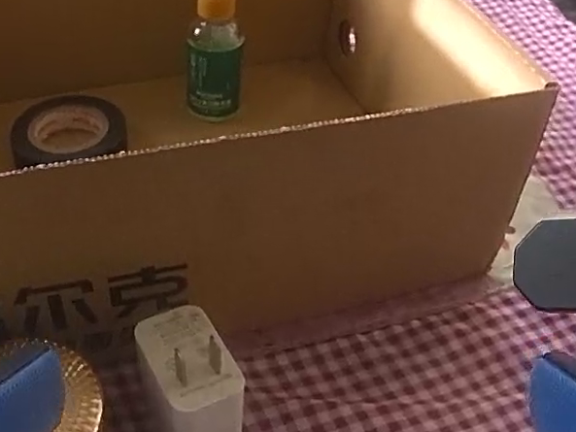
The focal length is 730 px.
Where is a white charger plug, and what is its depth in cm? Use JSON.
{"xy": [191, 384], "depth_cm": 23.3}
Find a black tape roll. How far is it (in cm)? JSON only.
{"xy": [68, 132], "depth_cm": 38.2}
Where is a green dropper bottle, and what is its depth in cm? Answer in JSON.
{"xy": [215, 40], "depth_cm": 38.3}
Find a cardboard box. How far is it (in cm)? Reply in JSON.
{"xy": [344, 214], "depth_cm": 27.4}
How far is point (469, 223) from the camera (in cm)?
30.9
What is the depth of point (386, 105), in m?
0.409
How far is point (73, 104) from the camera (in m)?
0.392
